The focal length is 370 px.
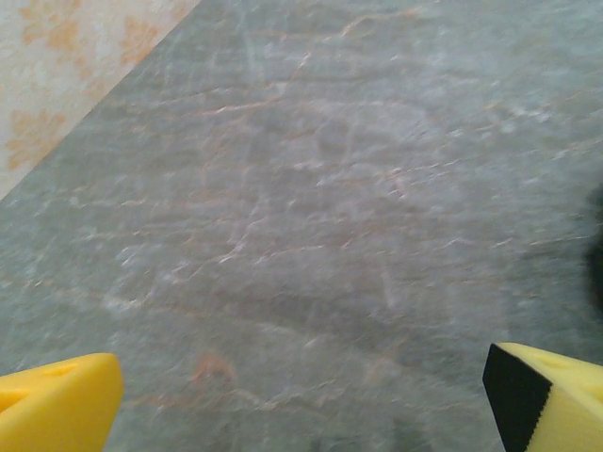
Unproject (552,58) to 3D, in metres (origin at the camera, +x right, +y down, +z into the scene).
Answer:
(0.186, -0.122, 0.267)

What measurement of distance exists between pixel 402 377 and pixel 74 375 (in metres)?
0.125

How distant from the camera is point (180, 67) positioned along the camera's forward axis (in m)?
0.293

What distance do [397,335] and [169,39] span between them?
304 millimetres

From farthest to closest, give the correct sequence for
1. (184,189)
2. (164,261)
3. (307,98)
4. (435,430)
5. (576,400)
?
1. (307,98)
2. (184,189)
3. (164,261)
4. (435,430)
5. (576,400)

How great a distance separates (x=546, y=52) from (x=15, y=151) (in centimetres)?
40.4

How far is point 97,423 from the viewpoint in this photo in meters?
0.086

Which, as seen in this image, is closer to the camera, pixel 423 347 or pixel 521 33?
pixel 423 347

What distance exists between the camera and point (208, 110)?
262mm

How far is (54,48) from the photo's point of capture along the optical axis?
290 millimetres

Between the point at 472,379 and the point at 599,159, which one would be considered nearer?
the point at 472,379

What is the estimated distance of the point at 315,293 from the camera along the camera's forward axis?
18.0 centimetres

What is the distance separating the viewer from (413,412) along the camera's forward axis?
0.149 metres

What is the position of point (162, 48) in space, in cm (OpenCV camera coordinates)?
(-11.4, -15.1, 31.1)

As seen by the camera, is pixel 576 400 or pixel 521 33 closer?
pixel 576 400

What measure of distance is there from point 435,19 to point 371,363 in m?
0.287

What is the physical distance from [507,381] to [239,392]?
109mm

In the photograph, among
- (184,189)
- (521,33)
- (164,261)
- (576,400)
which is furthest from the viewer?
(521,33)

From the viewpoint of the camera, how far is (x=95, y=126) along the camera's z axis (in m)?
0.261

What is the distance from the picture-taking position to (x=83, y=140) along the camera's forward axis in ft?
0.833

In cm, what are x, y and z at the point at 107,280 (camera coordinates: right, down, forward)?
(-9.9, 2.8, 19.2)

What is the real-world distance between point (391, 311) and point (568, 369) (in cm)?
9.9

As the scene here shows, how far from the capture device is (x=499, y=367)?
3.51 inches
